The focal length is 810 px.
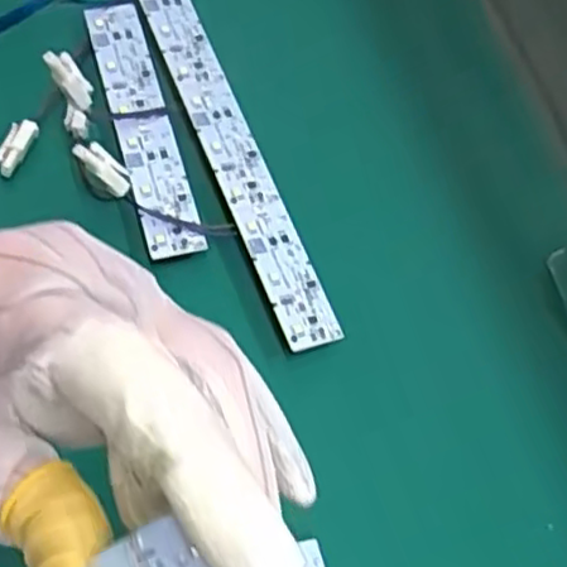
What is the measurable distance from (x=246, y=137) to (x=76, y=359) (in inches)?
8.91

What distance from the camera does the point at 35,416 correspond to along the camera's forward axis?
162 millimetres

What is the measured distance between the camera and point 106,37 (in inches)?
14.34

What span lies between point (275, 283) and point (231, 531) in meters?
0.195

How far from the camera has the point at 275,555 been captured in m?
0.139

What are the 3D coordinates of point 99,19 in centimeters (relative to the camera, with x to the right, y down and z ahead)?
(-8.4, -12.1, 36.6)

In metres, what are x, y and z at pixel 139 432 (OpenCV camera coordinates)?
(-0.025, 0.026, 0.139)

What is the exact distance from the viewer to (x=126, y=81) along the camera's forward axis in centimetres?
35.7

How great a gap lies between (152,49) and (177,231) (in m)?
0.093

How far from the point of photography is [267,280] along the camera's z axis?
0.326m

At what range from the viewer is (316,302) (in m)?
0.330

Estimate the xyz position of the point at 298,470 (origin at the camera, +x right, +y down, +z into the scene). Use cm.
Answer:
(0.3, 4.4, 19.1)

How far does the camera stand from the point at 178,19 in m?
0.372

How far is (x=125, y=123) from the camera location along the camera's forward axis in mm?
345

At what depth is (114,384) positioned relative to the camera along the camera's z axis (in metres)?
0.142

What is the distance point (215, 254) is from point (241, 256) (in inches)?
0.45
